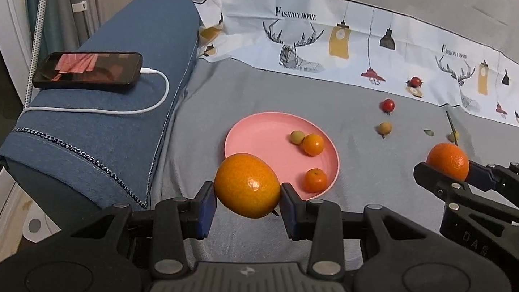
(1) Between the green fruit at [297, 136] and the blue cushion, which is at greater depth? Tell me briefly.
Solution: That's the green fruit.
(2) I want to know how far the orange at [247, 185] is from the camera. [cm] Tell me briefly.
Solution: I'd estimate 12.9 centimeters.
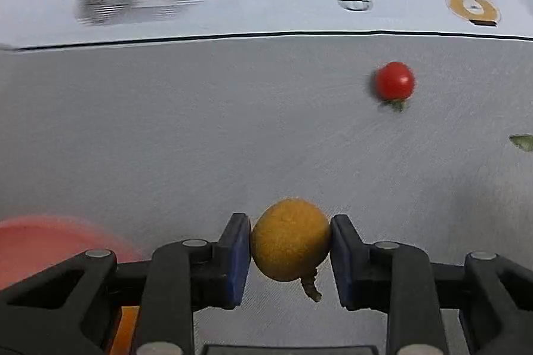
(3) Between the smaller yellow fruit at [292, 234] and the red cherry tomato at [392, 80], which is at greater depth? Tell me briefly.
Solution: That's the red cherry tomato.
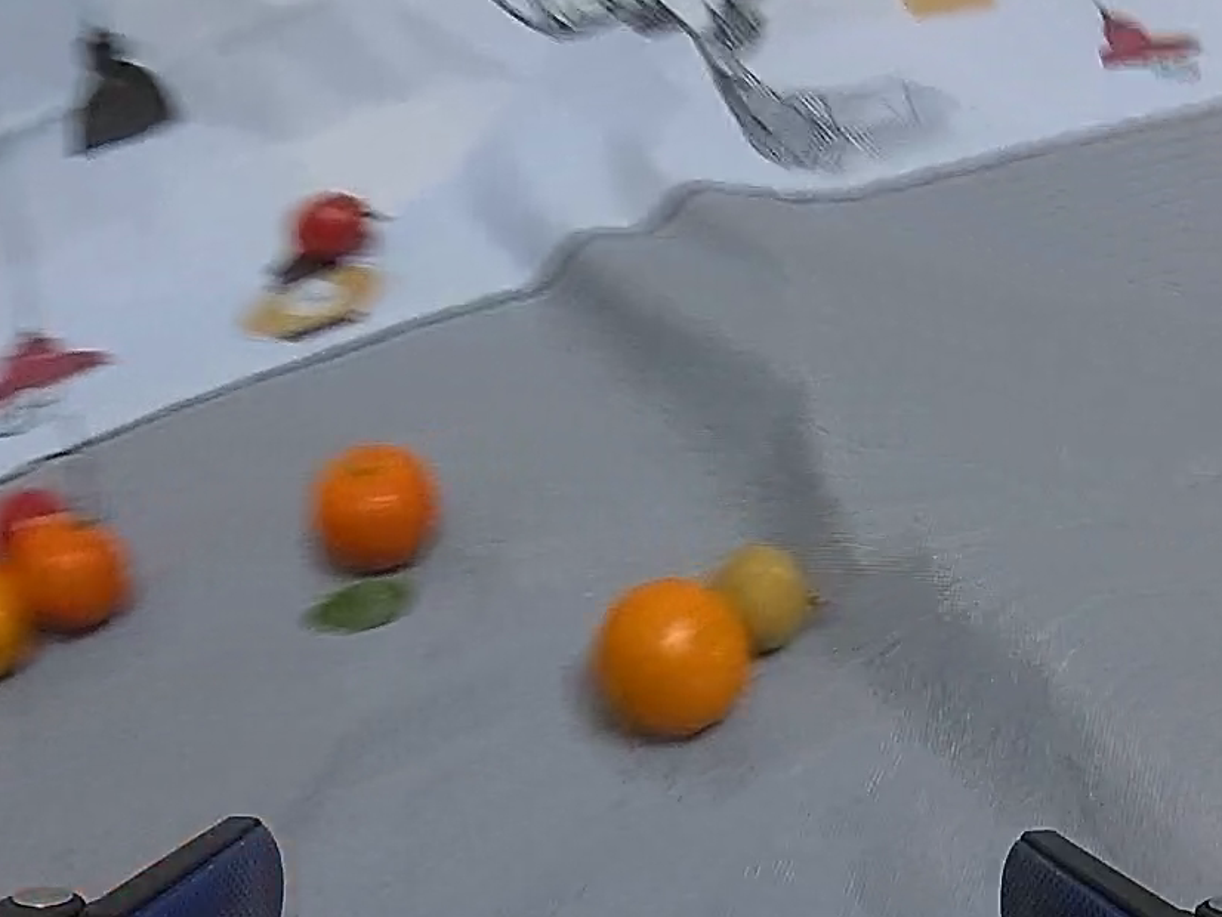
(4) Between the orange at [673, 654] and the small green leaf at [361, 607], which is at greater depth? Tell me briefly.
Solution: That's the small green leaf.
